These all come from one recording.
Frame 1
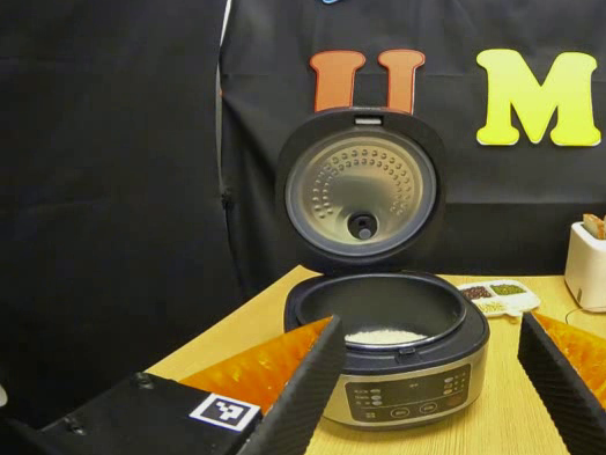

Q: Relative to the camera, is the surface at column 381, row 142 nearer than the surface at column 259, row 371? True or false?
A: false
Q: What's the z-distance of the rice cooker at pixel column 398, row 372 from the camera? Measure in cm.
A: 30.2 centimetres
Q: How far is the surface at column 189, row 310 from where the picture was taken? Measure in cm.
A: 101.0 centimetres
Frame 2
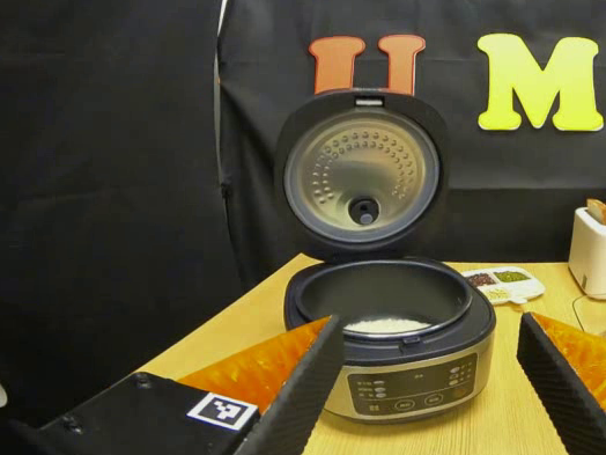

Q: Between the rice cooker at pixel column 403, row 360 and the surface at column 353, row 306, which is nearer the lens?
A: the rice cooker at pixel column 403, row 360
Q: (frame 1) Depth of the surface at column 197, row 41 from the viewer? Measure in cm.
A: 88.1 centimetres
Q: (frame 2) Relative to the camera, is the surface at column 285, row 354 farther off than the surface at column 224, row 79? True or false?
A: false
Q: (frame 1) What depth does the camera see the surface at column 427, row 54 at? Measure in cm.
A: 80.2 centimetres
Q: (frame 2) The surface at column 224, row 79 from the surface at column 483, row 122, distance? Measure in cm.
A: 71.5 centimetres
